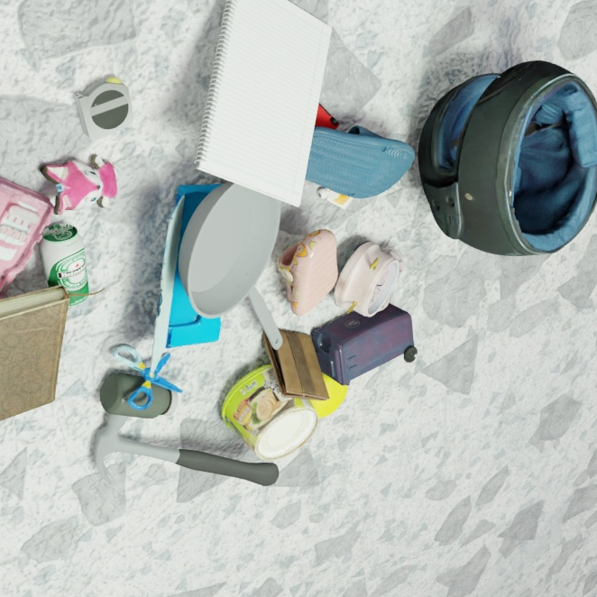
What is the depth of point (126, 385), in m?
1.169
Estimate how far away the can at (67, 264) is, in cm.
103.2
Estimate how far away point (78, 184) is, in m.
0.967
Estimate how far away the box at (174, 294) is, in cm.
112.9
